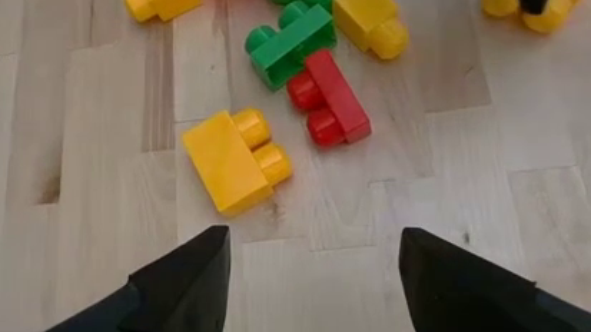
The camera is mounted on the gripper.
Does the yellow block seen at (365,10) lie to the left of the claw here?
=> nope
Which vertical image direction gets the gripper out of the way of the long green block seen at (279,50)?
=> down
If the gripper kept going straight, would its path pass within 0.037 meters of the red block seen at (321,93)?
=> yep
